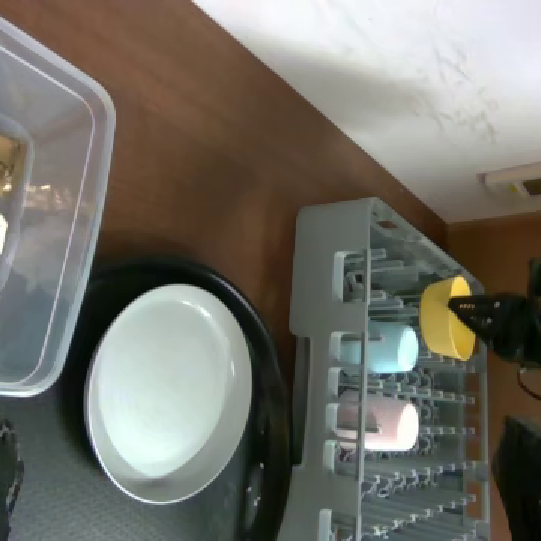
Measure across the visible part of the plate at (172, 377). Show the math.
Real size ≈ 18.6 cm
Opposite edges: (168, 286), (168, 502)
Size in pixels = 502 − 286 = 216 px
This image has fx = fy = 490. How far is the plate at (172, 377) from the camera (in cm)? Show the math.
Depth = focal length × real size / size in pixels = 490 × 18.6 / 216 = 42.2 cm
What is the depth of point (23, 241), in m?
0.326
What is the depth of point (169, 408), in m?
0.444
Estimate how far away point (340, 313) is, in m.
0.566
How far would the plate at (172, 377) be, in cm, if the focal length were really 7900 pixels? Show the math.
Depth = focal length × real size / size in pixels = 7900 × 18.6 / 216 = 680.3 cm
